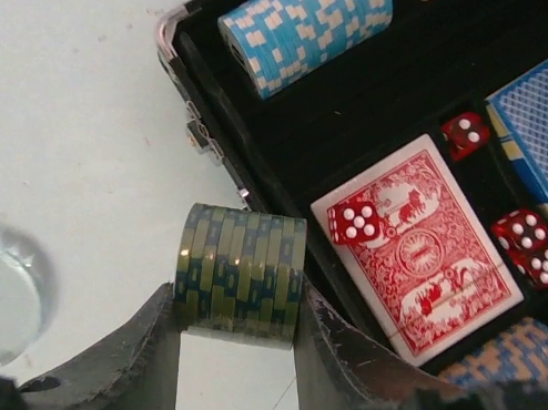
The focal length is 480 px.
For the red die at pixel 354,217, is its width over 2.2 inches? no
Find the distance between the red dice at pixel 520,231 and the red die at pixel 354,217. [inches] A rough figure will do. Spell it out. three inches
